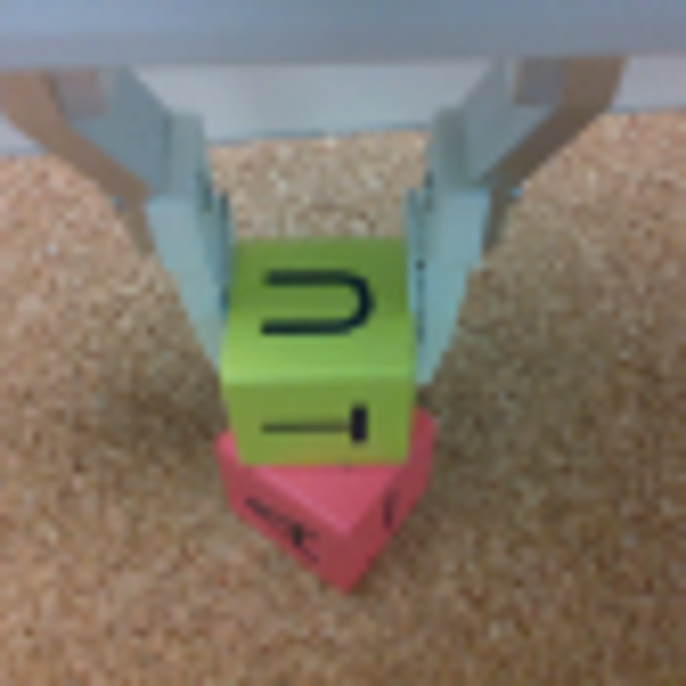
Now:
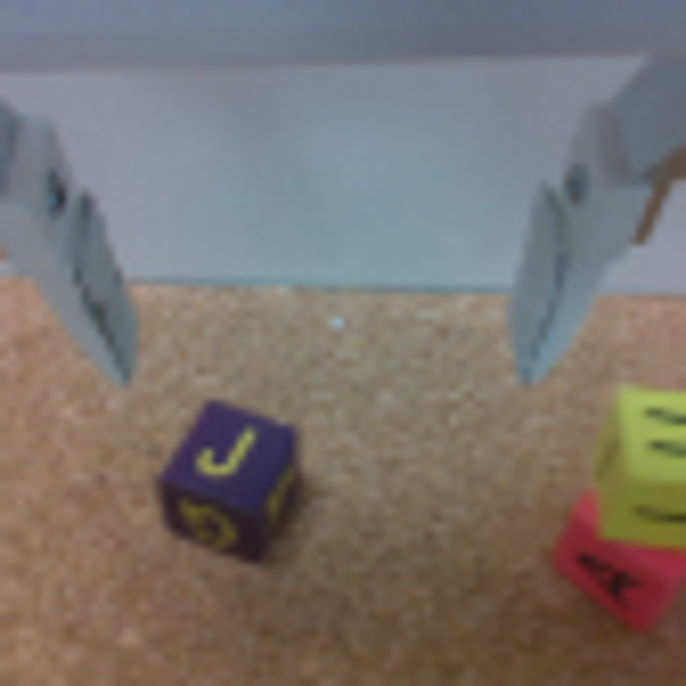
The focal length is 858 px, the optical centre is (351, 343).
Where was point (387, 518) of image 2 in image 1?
[11, 476]
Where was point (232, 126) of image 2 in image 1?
out of view
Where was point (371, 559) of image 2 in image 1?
out of view
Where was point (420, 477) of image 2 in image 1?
[68, 412]
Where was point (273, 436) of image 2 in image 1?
out of view
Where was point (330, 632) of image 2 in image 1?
out of view
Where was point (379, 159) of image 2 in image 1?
out of view
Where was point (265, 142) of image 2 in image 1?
out of view
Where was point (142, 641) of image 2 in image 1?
out of view
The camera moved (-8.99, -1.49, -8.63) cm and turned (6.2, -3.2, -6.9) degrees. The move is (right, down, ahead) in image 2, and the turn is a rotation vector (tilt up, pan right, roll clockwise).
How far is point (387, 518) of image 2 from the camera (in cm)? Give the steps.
In image 1: (11, 476)
Lens distortion: small
With the camera's turn undone = (11, 476) rotated by (-6.2, 3.2, 6.9) degrees = (40, 530)
Shift in x = 40 - 387 = -347 px
Pixels from centre = 40 - 351 = -311 px
Depth = (focal length × move right - pixels from centre × move ahead) / shift = (858 × (-8.99) - (-311) × (-8.63)) / (-347) = (-7713.42 - 2683.93) / (-347) = -10397.35 / (-347) = 30.0 cm
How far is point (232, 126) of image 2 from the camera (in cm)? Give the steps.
In image 1: out of view, so can't triangulate
Depth ≈ 33.5 cm
